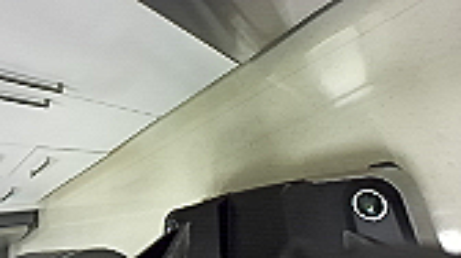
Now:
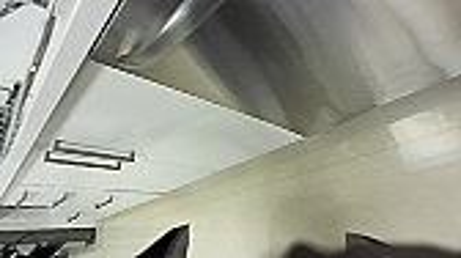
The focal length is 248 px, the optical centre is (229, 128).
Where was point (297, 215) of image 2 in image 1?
[237, 142]
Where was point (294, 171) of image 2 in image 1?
[233, 104]
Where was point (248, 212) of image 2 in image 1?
[193, 152]
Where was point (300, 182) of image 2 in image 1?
[238, 113]
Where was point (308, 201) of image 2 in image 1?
[246, 128]
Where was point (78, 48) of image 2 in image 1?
out of view
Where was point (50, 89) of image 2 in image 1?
out of view
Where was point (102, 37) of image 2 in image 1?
out of view
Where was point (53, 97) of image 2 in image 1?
out of view
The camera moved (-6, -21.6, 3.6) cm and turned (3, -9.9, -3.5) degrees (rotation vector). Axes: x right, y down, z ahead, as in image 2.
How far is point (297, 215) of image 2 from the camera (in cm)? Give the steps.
In image 1: (237, 142)
Lens distortion: small
Without the rotation = (237, 142) rotated by (-3, 9.9, 3.5) degrees = (279, 157)
Parallax in y = 157 - 215 = -58 px
Pixels from centre = 157 - 128 = 29 px
Depth = (focal length × move down - pixels from centre × move ahead) / parallax = (248 × (-21.6) - 29 × 3.6) / (-58) = (-5356.8 - 104.4) / (-58) = -5461.2 / (-58) = 94.2 cm
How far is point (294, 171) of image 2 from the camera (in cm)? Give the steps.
In image 1: (233, 104)
Lens distortion: small
Without the rotation = (233, 104) rotated by (-3, 9.9, 3.5) degrees = (277, 118)
Parallax in y = 118 - 171 = -53 px
Pixels from centre = 118 - 128 = -10 px
Depth = (focal length × move down - pixels from centre × move ahead) / parallax = (248 × (-21.6) - (-10) × 3.6) / (-53) = (-5356.8 - (-36)) / (-53) = -5320.8 / (-53) = 100.4 cm
